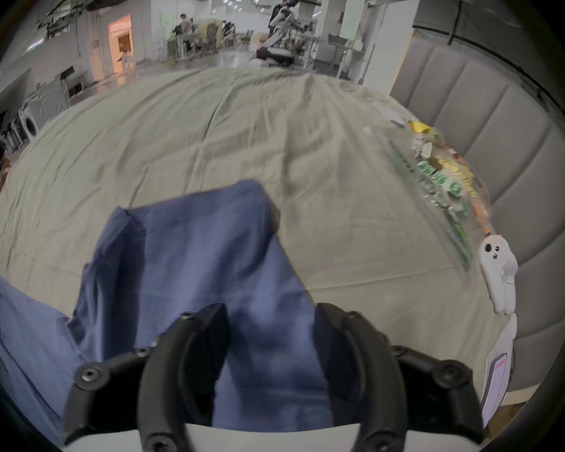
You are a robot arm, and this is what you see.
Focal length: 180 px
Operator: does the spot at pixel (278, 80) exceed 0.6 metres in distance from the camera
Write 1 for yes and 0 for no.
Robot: 0
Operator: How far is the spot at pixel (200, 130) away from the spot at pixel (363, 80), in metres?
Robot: 3.27
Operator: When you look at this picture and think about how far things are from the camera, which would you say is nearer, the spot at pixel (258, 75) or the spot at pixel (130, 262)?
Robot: spot at pixel (130, 262)
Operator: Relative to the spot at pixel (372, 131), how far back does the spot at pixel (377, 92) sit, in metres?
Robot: 0.27
